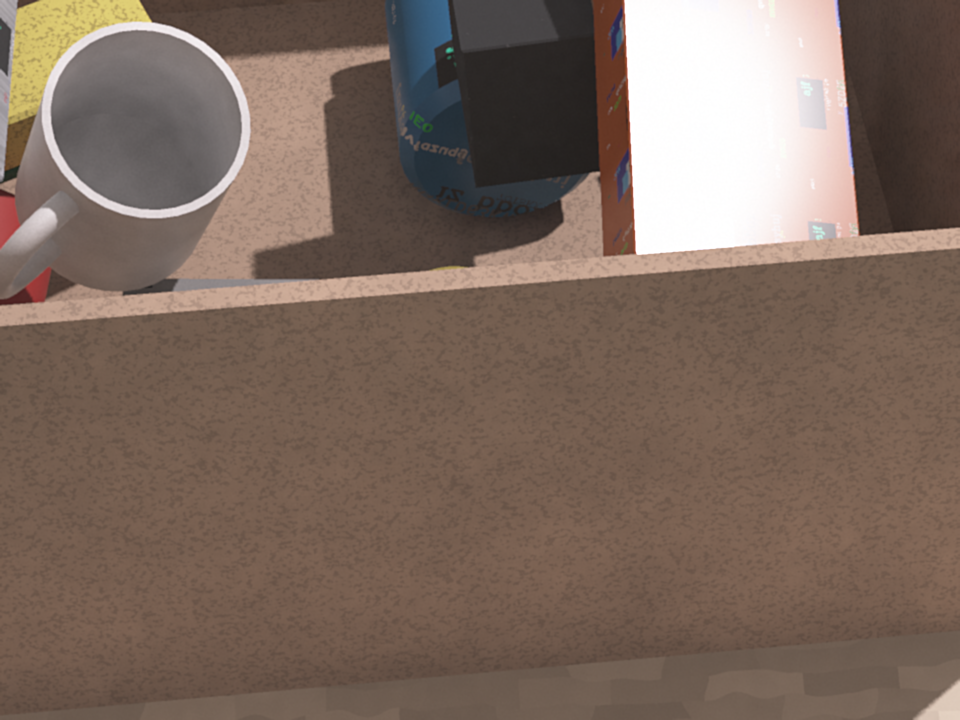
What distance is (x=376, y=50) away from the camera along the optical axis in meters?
1.17

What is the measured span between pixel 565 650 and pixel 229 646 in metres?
0.13

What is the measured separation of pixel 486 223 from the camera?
1094mm

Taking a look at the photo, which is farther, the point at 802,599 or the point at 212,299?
the point at 802,599

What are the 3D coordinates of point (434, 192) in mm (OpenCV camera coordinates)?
(-20, -73, 1072)

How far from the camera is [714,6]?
89.8 centimetres

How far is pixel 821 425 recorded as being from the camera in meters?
0.85

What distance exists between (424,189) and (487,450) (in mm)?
256

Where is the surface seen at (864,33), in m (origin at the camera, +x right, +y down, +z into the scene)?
(0.174, -0.148, 1.112)

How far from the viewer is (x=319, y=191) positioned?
110.9cm

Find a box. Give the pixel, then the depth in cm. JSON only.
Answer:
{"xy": [527, 87], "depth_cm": 94.2}

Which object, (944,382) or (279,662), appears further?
(279,662)

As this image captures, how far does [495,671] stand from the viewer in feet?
3.09

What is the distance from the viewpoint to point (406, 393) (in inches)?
31.98

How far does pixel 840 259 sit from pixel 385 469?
17.4 centimetres

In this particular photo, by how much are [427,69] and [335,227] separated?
9.1 cm

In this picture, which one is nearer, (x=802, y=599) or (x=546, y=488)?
(x=546, y=488)

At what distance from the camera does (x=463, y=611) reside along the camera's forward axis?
91.1 cm
